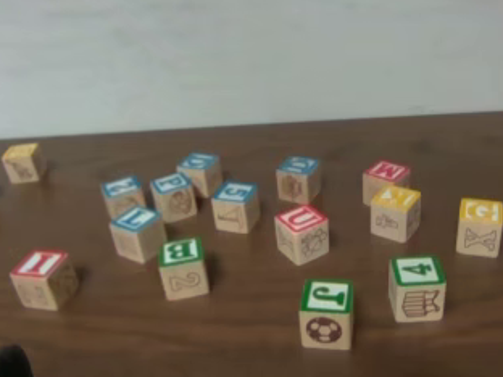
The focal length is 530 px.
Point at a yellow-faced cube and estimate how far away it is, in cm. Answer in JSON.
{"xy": [479, 231], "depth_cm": 37.7}
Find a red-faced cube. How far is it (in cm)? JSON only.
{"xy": [45, 284], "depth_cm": 35.8}
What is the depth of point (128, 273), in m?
0.403
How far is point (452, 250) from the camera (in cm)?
39.7
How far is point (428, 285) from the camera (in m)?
0.322
